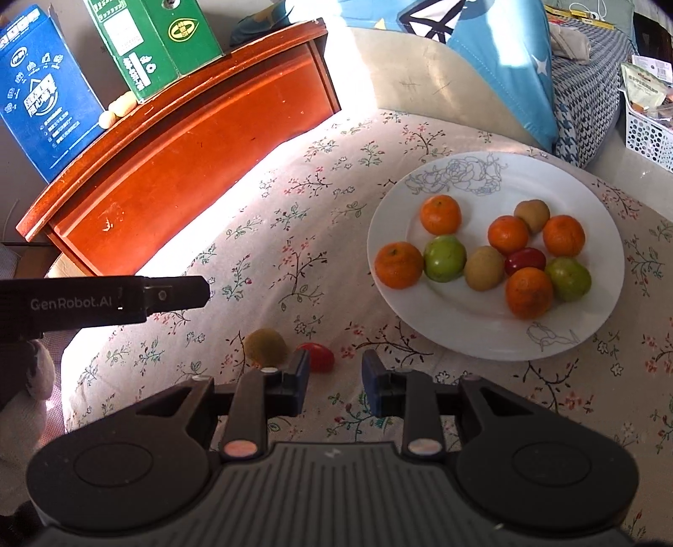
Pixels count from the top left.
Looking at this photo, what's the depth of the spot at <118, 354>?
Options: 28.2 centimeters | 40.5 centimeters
28.2 centimeters
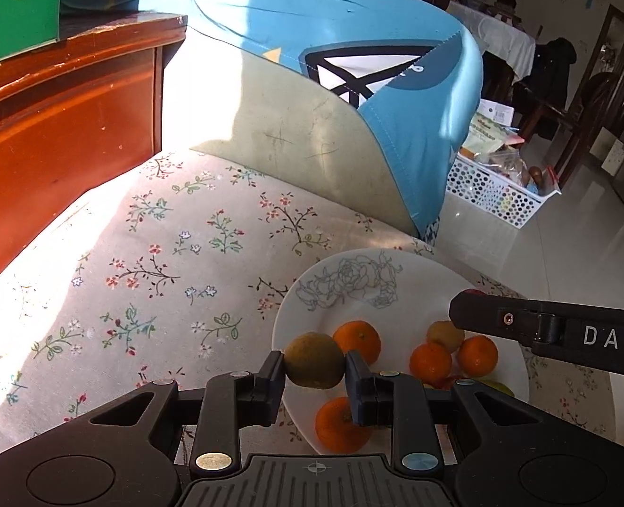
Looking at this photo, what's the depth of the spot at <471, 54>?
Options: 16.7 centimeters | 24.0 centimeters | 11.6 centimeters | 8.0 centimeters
24.0 centimeters
